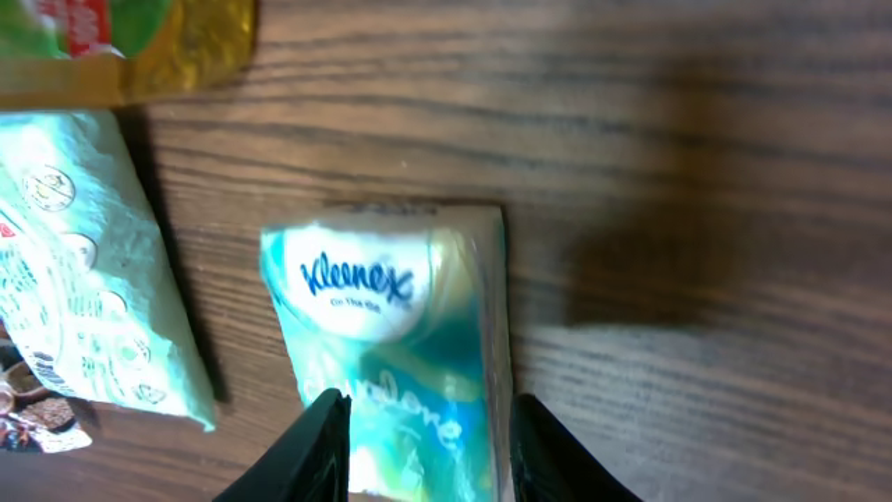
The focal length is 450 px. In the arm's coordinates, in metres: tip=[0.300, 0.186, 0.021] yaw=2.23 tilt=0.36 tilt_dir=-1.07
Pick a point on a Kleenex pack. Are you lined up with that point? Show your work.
Kleenex pack: at (397, 342)
Where the gripper would land: (442, 410)
Gap right in the picture ≈ -0.010 m
Gap up in the picture ≈ 0.015 m
Picture right, in the arm's axes = (cos(yaw), sin(yaw)) = (cos(2.23), sin(2.23)) = (-0.612, 0.790)
Picture up, in the arm's axes = (-sin(yaw), cos(yaw)) = (-0.790, -0.612)
Move = gap right × picture right + gap up × picture up = -0.010 × (-0.612, 0.790) + 0.015 × (-0.790, -0.612) = (-0.006, -0.017) m
Target = tip + move = (0.300, 0.186) + (-0.006, -0.017) = (0.294, 0.169) m
Distance to move = √((-0.006)² + (-0.017)²) = 0.018 m
Lined up (within 0.02 m)? 0.018 < 0.02, so yes
